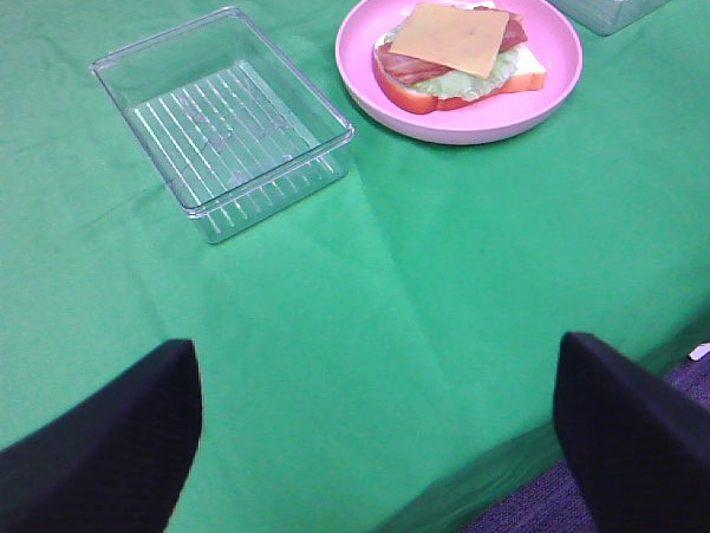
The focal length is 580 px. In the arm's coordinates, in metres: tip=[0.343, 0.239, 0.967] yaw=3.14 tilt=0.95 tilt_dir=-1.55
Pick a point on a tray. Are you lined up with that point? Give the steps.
Tray: at (242, 137)
Going straight down, the gripper lands at: (376, 525)
Offset right in the image ~ -0.111 m
Offset up in the image ~ 0.289 m
Image right, in the arm's axes = (cos(yaw), sin(yaw)) = (cos(3.14), sin(3.14)) = (-1.000, 0.002)
Image up, in the arm's axes = (-sin(yaw), cos(yaw)) = (-0.002, -1.000)
Move = offset right * image right + offset up * image up = -0.111 * (-1.000, 0.002) + 0.289 * (-0.002, -1.000) = (0.110, -0.289) m
Target = tip + move = (0.343, 0.239) + (0.110, -0.289) = (0.453, -0.050) m
Length of the move = sqrt(0.110**2 + (-0.289)**2) = 0.309 m
Lined up (within 0.02 m)? 0.309 >= 0.02, so no
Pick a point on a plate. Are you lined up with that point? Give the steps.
Plate: at (502, 116)
Going straight down, the gripper lands at: (376, 525)
Offset right in the image ~ 0.106 m
Offset up in the image ~ 0.306 m
Image right, in the arm's axes = (cos(yaw), sin(yaw)) = (cos(3.14), sin(3.14)) = (-1.000, 0.002)
Image up, in the arm's axes = (-sin(yaw), cos(yaw)) = (-0.002, -1.000)
Move = offset right * image right + offset up * image up = 0.106 * (-1.000, 0.002) + 0.306 * (-0.002, -1.000) = (-0.107, -0.306) m
Target = tip + move = (0.343, 0.239) + (-0.107, -0.306) = (0.236, -0.067) m
Length of the move = sqrt((-0.107)**2 + (-0.306)**2) = 0.324 m
Lined up (within 0.02 m)? 0.324 >= 0.02, so no
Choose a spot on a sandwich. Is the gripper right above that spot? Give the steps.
Sandwich: at (453, 57)
Going straight down, the gripper lands at: (376, 525)
Offset right in the image ~ 0.064 m
Offset up in the image ~ 0.349 m
Image right, in the arm's axes = (cos(yaw), sin(yaw)) = (cos(3.14), sin(3.14)) = (-1.000, 0.002)
Image up, in the arm's axes = (-sin(yaw), cos(yaw)) = (-0.002, -1.000)
Move = offset right * image right + offset up * image up = 0.064 * (-1.000, 0.002) + 0.349 * (-0.002, -1.000) = (-0.065, -0.349) m
Target = tip + move = (0.343, 0.239) + (-0.065, -0.349) = (0.278, -0.110) m
Length of the move = sqrt((-0.065)**2 + (-0.349)**2) = 0.355 m
Lined up (within 0.02 m)? 0.355 >= 0.02, so no
